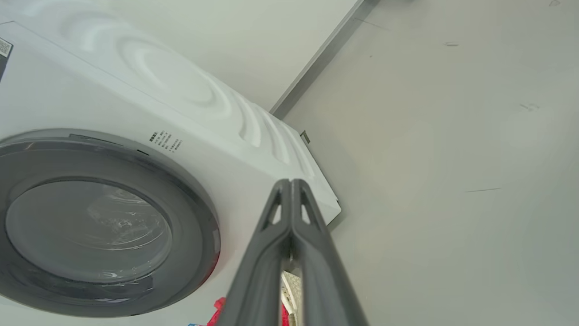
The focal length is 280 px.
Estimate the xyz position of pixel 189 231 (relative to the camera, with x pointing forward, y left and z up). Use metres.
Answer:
(0.555, 0.205, -0.139)

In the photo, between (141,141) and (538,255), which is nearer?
(538,255)

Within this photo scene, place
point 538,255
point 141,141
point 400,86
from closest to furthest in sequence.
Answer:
1. point 538,255
2. point 141,141
3. point 400,86

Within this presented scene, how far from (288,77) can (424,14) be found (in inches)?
20.59

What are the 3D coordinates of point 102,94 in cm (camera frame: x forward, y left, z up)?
(43.0, 29.1, 10.7)

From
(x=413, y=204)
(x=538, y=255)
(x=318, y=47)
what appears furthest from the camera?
(x=318, y=47)

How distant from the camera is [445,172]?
0.574 metres

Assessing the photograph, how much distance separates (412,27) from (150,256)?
99.2 cm

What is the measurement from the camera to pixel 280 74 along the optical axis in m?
1.173

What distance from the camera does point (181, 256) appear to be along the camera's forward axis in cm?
59.0

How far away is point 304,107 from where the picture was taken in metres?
1.246

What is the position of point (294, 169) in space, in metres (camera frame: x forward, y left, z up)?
(0.730, -0.010, -0.018)

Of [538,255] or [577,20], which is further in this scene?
[577,20]

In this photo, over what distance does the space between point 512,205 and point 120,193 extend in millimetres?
713

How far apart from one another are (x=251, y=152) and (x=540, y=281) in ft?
1.760

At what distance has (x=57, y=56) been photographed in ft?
1.273

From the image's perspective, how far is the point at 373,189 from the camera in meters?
0.705

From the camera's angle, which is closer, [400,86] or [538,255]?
[538,255]

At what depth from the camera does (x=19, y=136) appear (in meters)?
0.416

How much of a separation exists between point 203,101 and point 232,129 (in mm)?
109

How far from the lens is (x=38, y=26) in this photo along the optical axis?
41.7cm

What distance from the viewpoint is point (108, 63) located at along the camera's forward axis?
485 mm

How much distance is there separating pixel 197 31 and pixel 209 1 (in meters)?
0.105
